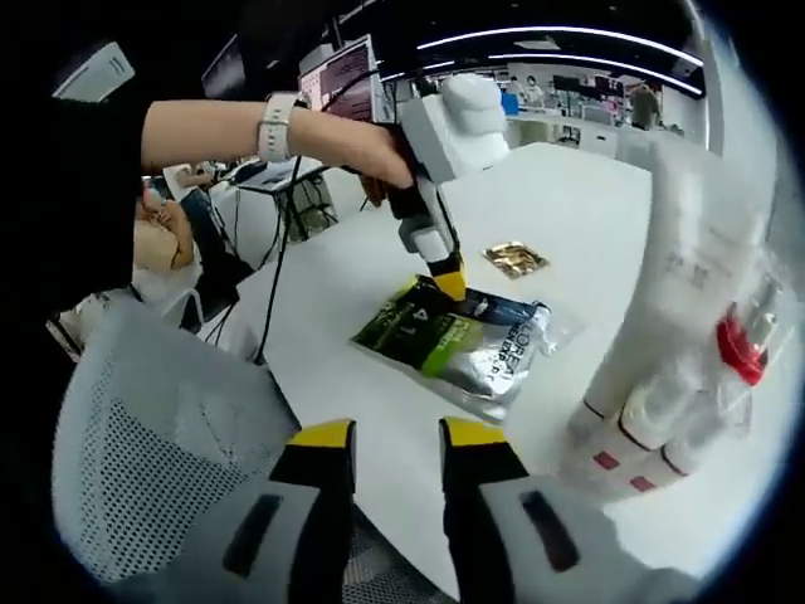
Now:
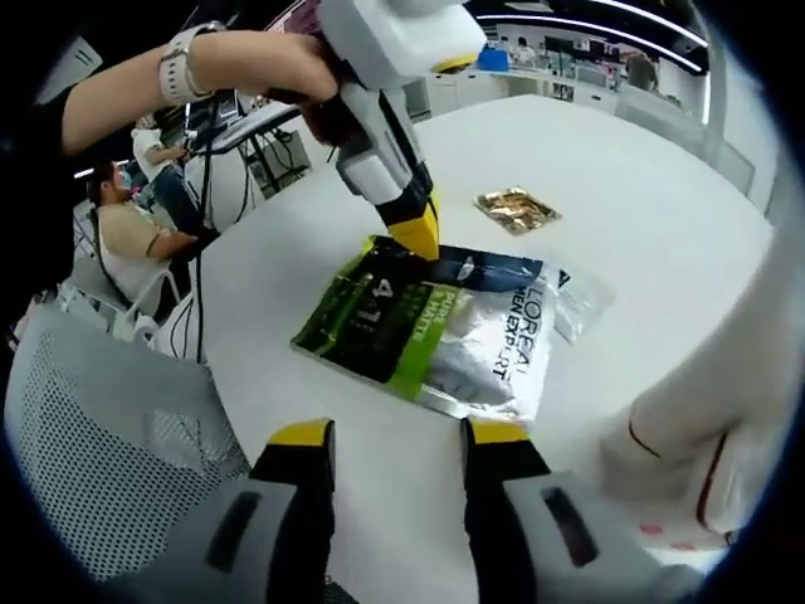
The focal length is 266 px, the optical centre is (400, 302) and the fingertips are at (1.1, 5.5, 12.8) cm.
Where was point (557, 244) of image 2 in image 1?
[545, 286]
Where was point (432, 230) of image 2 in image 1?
[463, 280]
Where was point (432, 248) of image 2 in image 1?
[461, 292]
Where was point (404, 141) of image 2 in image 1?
[446, 215]
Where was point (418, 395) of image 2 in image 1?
[437, 385]
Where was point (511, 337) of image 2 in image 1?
[503, 355]
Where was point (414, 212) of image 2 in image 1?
[453, 267]
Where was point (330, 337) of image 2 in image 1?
[378, 341]
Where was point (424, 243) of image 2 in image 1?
[457, 288]
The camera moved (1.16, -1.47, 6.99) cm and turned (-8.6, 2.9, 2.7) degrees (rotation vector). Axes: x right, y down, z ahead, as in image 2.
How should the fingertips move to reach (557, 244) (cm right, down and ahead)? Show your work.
Match in image 1: (545, 286)
Lens distortion: too large to triangulate
Depth by eye ~ 18.2 cm
Right of the camera ~ 12.5 cm
Down from the camera ~ -4.6 cm
From the fingertips = (right, down, depth) - fingertips = (12.5, -4.6, 18.2) - (1.1, 5.5, 12.8) = (11.4, -10.1, 5.4) cm
Between the fingers? no
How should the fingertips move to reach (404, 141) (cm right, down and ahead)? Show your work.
Match in image 1: (446, 215)
Lens distortion: too large to triangulate
Depth by eye ~ 16.0 cm
Right of the camera ~ 0.3 cm
Down from the camera ~ -11.1 cm
From the fingertips = (right, down, depth) - fingertips = (0.3, -11.1, 16.0) - (1.1, 5.5, 12.8) = (-0.8, -16.6, 3.2) cm
Between the fingers? no
